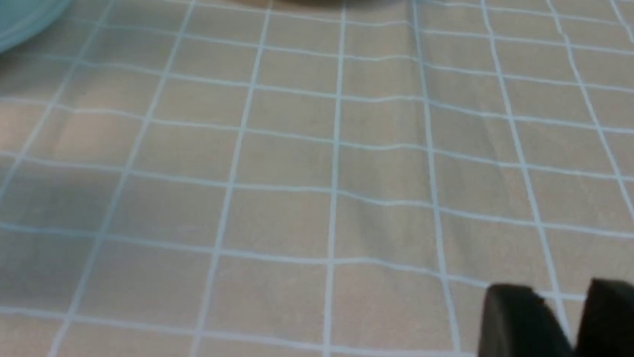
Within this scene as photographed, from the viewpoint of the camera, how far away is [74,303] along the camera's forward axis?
0.257 m

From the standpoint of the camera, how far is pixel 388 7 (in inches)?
17.28

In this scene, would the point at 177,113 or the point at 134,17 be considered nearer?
the point at 177,113

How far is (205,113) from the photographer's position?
0.345 m

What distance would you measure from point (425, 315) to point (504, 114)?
0.483 feet

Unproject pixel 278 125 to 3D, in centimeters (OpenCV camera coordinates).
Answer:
(-2.0, -2.7, 34.4)

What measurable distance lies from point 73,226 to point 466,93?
221 millimetres

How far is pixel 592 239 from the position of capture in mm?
309

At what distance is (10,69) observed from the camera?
35.4 centimetres

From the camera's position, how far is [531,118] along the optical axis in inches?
14.54

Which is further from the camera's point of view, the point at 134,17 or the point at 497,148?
the point at 134,17

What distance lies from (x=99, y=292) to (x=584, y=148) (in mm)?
251

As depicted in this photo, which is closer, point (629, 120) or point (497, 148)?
point (497, 148)

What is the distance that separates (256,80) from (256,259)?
0.126 metres

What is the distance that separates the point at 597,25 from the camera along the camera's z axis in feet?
1.469

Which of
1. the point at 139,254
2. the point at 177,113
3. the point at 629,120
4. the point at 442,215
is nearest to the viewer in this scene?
the point at 139,254

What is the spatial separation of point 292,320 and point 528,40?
10.33 inches

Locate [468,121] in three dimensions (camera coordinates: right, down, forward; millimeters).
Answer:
(81, -31, 361)

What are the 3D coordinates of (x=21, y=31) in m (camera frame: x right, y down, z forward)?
(-0.152, -0.076, 0.344)

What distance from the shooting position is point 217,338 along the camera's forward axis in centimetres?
25.3

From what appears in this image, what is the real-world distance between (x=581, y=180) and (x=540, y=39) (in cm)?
12.9

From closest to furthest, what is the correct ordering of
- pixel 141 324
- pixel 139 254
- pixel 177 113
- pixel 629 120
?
pixel 141 324 → pixel 139 254 → pixel 177 113 → pixel 629 120

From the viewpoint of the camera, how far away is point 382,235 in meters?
0.297
